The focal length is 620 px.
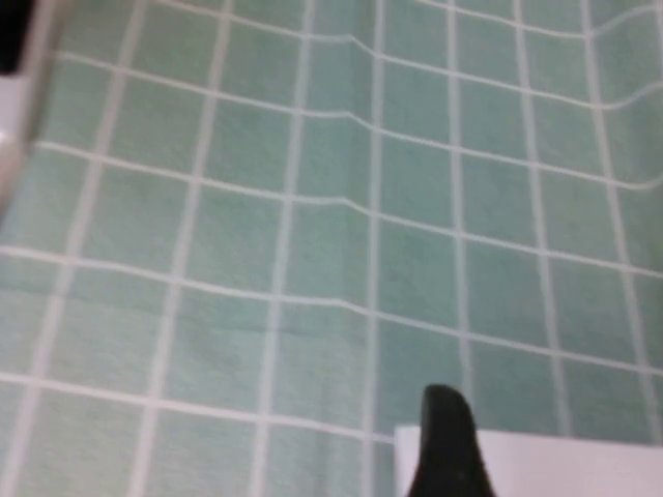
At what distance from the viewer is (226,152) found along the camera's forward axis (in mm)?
315

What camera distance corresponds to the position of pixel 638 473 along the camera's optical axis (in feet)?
0.725

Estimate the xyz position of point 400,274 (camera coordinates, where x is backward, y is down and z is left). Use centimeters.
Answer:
(-29.5, 0.9, -3.7)

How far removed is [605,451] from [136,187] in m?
0.226

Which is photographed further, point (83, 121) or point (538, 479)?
point (83, 121)

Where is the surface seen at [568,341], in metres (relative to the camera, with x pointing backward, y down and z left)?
(-0.285, 0.039, -0.111)

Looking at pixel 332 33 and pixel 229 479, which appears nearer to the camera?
pixel 229 479

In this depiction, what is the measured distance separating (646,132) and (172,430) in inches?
11.60

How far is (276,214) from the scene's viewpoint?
0.303 metres

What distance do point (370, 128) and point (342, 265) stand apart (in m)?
0.087

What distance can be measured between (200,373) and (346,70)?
0.191 metres

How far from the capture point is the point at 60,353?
0.835 feet

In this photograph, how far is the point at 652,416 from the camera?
0.277 m

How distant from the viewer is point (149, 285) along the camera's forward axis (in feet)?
0.902

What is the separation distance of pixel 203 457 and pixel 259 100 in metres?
0.184

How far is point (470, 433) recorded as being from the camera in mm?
94

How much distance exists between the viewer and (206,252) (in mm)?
288

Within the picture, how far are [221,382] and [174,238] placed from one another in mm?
72

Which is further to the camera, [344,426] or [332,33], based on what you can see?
[332,33]

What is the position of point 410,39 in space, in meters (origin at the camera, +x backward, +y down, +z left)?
(-0.374, -0.129, -0.052)

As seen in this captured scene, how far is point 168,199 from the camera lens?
29.7cm
